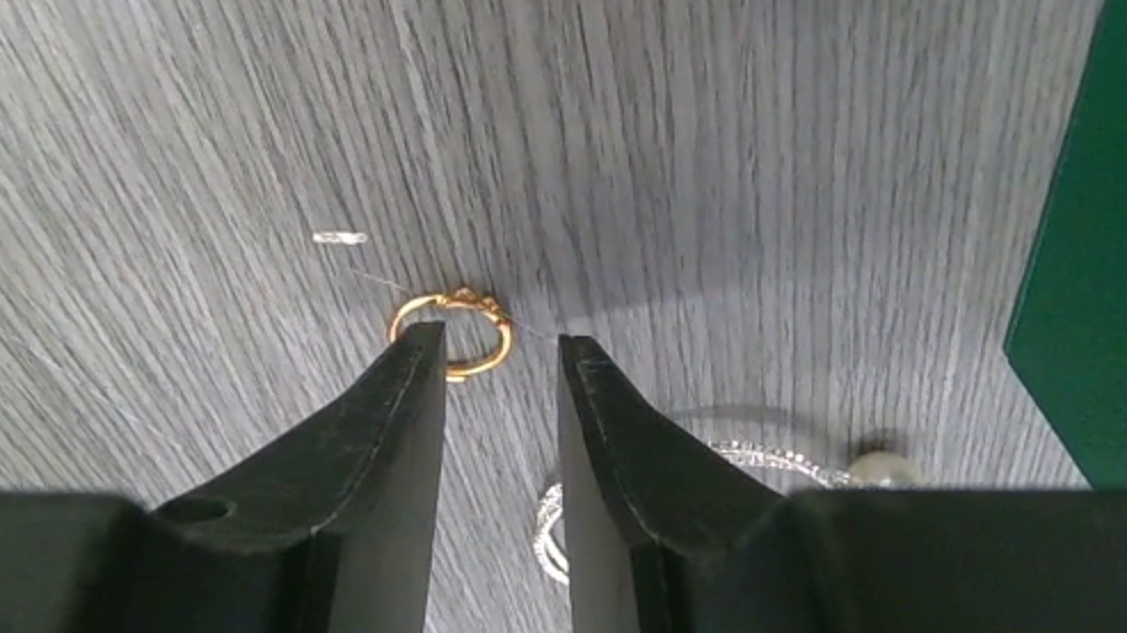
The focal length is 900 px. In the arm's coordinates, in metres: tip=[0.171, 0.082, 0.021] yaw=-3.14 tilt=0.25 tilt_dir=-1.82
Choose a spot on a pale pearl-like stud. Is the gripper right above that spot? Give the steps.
Pale pearl-like stud: pixel (888, 469)
Going straight down, the gripper lands at: (494, 311)
Error right in the picture ≈ 0.081 m
Error up in the picture ≈ -0.043 m
Picture right, in the arm's axes = (cos(yaw), sin(yaw)) = (cos(-3.14), sin(-3.14)) = (-1.000, -0.002)
Picture up, in the arm's axes = (-sin(yaw), cos(yaw)) = (0.002, -1.000)
Move = error right * picture right + error up * picture up = 0.081 * (-1.000, -0.002) + (-0.043) * (0.002, -1.000) = (-0.081, 0.043) m
Target = tip + move = (0.171, 0.082) + (-0.081, 0.043) = (0.090, 0.125) m
Distance to move = sqrt((-0.081)^2 + 0.043^2) = 0.092 m
Lined up (within 0.02 m)? 0.092 >= 0.02, so no
